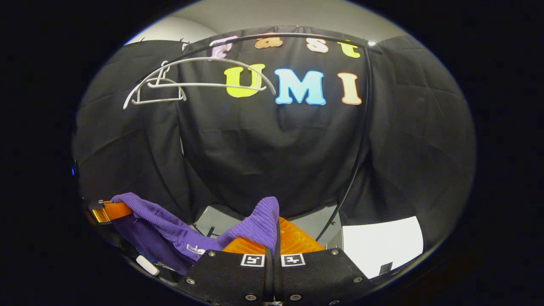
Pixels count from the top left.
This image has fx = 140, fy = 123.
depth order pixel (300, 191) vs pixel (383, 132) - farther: pixel (300, 191)
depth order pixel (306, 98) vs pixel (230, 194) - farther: pixel (230, 194)
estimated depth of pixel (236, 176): 38 inches
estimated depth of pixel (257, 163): 37 inches
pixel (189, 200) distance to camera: 38 inches
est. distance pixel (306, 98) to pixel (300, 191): 30 inches
